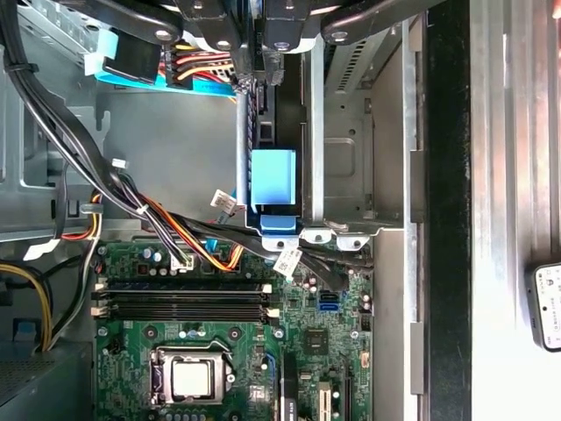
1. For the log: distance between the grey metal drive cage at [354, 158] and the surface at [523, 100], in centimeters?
16.7 centimetres
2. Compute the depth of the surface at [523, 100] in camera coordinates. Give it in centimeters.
31.9 centimetres
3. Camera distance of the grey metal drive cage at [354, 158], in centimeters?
31.9 centimetres
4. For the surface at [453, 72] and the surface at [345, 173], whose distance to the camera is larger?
the surface at [345, 173]
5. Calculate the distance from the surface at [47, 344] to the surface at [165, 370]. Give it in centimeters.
10.3 centimetres
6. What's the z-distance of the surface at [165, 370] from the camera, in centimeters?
30.4 centimetres
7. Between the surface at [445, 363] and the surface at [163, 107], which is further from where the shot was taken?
the surface at [163, 107]
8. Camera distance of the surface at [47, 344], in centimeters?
29.6 centimetres
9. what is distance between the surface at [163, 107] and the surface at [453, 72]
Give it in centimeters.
26.3 centimetres
